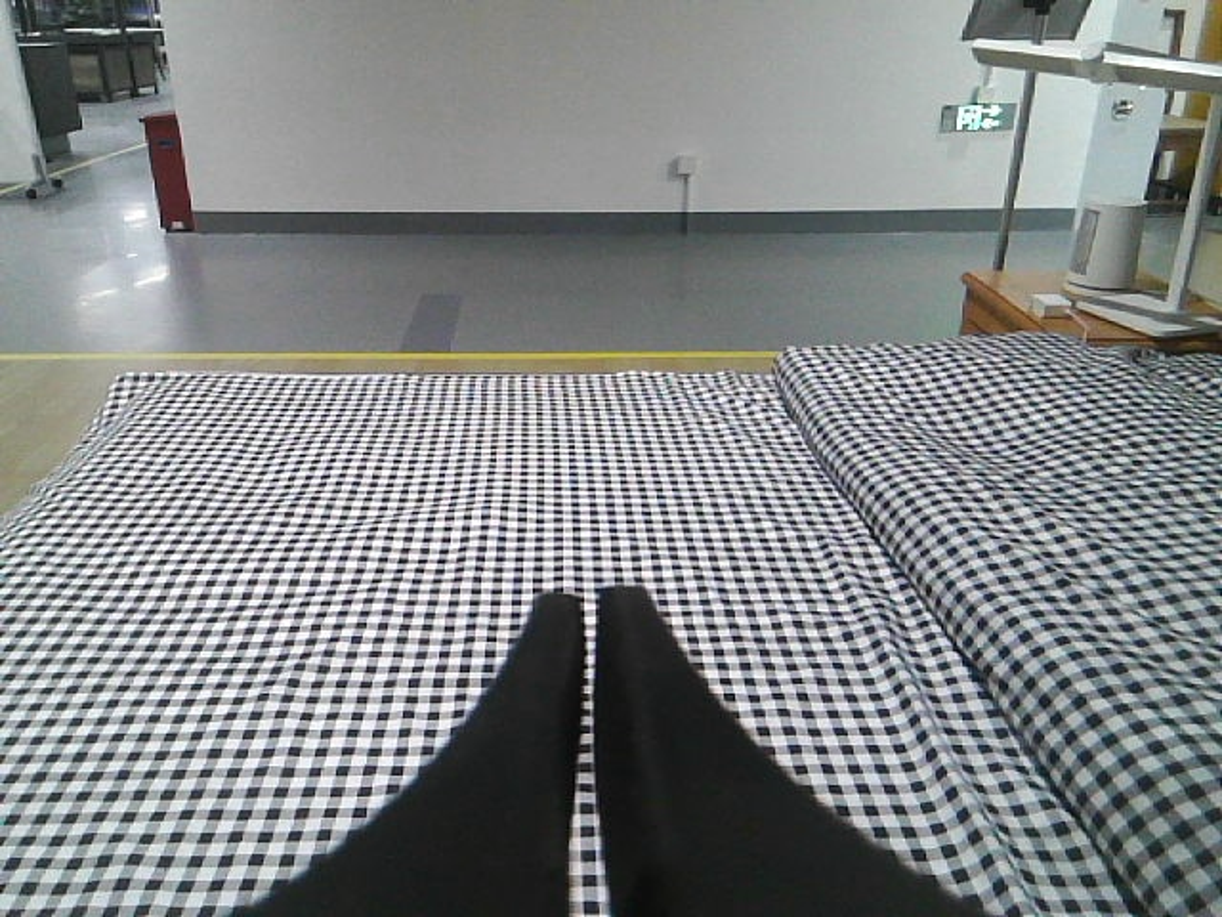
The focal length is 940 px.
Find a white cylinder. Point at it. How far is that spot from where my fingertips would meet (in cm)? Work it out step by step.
Where the fingertips would meet: pixel (590, 655), depth ~ 12.0 cm
White cylinder: pixel (1110, 228), depth ~ 186.0 cm
Ahead = object depth - fingertip depth = 186.0 - 12.0 = 174.0 cm
Right of the fingertips ~ 101.8 cm
Down from the fingertips ~ -40.5 cm
Total distance = sqrt(ahead**2 + right**2 + down**2) = sqrt(174.0**2 + 101.8**2 + (-40.5)**2) = 205.6 cm
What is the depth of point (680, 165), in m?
4.61
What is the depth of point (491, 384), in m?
1.48
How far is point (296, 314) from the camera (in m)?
3.57
